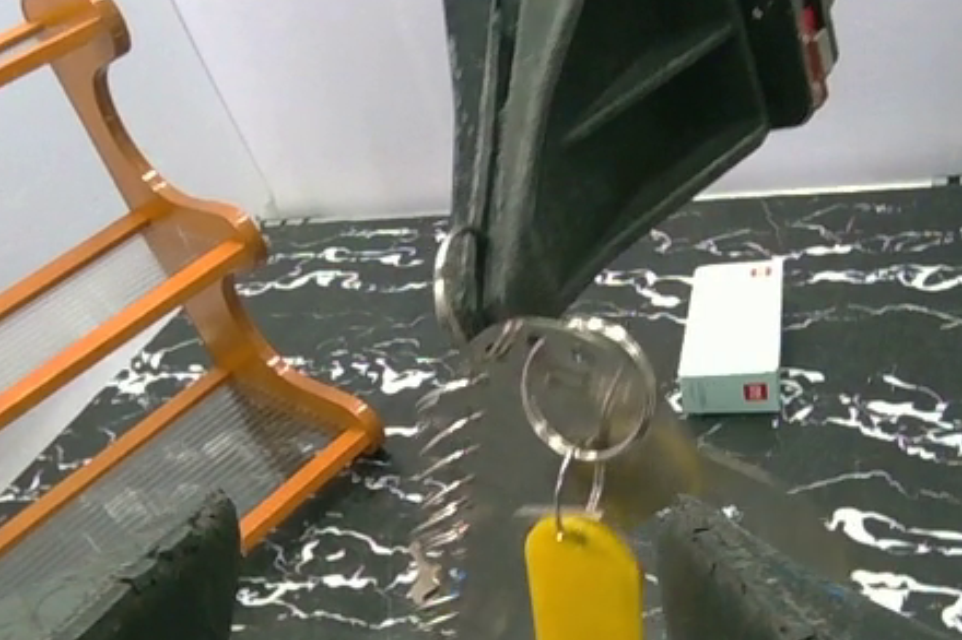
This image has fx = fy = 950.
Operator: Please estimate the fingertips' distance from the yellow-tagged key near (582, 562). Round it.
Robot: 2 centimeters
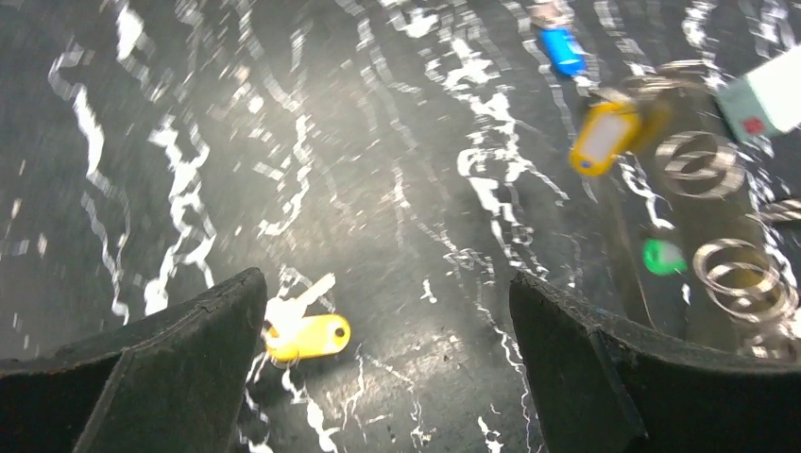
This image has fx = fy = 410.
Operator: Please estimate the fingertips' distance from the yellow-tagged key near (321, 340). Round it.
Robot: 11 centimeters
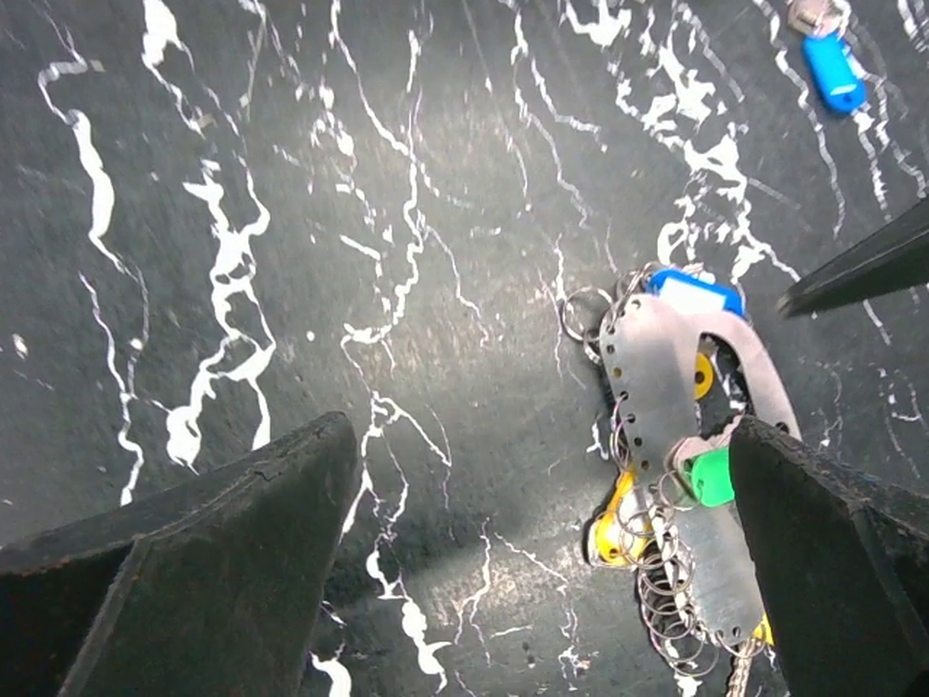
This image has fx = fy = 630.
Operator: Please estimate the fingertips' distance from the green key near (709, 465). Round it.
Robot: 13 centimeters
